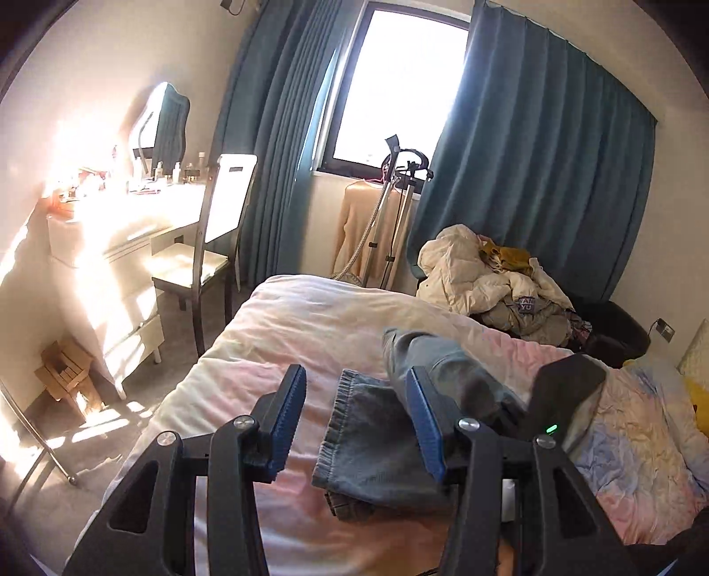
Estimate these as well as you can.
From where this photo was taken, how far away is the bed at column 310, row 319? Answer in cm. Don't use digits.
Forty-nine centimetres

Need to know how much deeper pixel column 177, row 274 is than pixel column 570, row 417. Answer in cm. Don't use digits.
Eighty-six centimetres

Estimate how far from the lens pixel column 251, row 472 is. Answer in cm. Don't use digits.
Six centimetres

If I'm looking through this camera, how far away is pixel column 407, row 172? Answer in cm. Don't use digits.
One hundred eighteen centimetres

From where this photo was taken, how far away is pixel column 262, row 312? Answer in cm. Don't use digits.
Fifty centimetres

